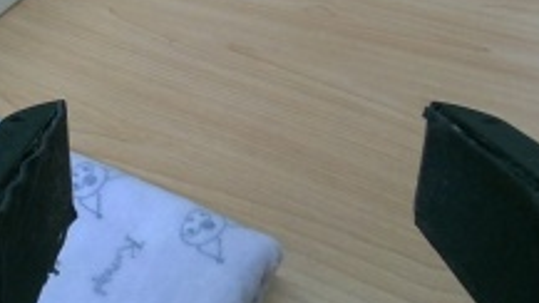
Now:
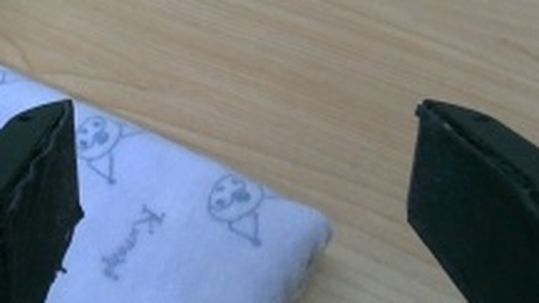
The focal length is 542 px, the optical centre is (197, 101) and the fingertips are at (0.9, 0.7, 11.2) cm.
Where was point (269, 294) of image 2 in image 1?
[230, 300]
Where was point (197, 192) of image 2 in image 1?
[171, 223]
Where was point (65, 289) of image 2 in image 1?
out of view
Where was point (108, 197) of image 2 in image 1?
[96, 229]
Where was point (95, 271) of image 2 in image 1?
[86, 289]
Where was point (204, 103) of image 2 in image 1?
[177, 152]
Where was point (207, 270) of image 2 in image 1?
[179, 283]
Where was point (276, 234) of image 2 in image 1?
[236, 254]
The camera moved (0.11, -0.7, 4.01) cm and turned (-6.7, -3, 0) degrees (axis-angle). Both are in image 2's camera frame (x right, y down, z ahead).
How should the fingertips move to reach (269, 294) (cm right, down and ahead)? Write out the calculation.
In image 1: (230, 300)
Lens distortion: small
Corrected for the turn = (230, 300) rotated by (6.7, 3, 0) degrees = (257, 231)
Parallax in y = 231 - 294 = -63 px
Pixels from centre = 231 - 101 = 130 px
Depth = (focal length * move down - pixels from centre * move ahead) / parallax = (542 * (-0.7) - 130 * 4.01) / (-63) = (-379.4 - 521.3) / (-63) = -900.7 / (-63) = 14.3 cm
Right of the camera = (x - centre x) * depth / focal length = (269 - 197) * 14.3 / 542 = 1.9 cm
Down from the camera = (y - centre y) * depth / focal length = (294 - 101) * 14.3 / 542 = 5.1 cm
From the fingertips = (right, down, depth) - fingertips = (1.9, 5.1, 14.3) - (0.9, 0.7, 11.2) = (1.0, 4.4, 3.1) cm
Would the fingertips close on that exact spot? no
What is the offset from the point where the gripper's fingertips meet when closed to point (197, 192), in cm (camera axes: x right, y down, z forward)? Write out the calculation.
In image 1: (171, 223)
Lens distortion: small
Corrected for the turn = (171, 223) rotated by (6.7, 3, 0) degrees = (200, 158)
Parallax in y = 158 - 192 = -34 px
Pixels from centre = 158 - 101 = 57 px
Depth = (focal length * move down - pixels from centre * move ahead) / parallax = (542 * (-0.7) - 57 * 4.01) / (-34) = (-379.4 - 228.57) / (-34) = -607.97 / (-34) = 17.9 cm
Right of the camera = (x - centre x) * depth / focal length = (197 - 197) * 17.9 / 542 = 0.0 cm
Down from the camera = (y - centre y) * depth / focal length = (192 - 101) * 17.9 / 542 = 3.0 cm
From the fingertips = (right, down, depth) - fingertips = (0.0, 3.0, 17.9) - (0.9, 0.7, 11.2) = (-0.9, 2.3, 6.7) cm
Would the fingertips close on that exact spot? no
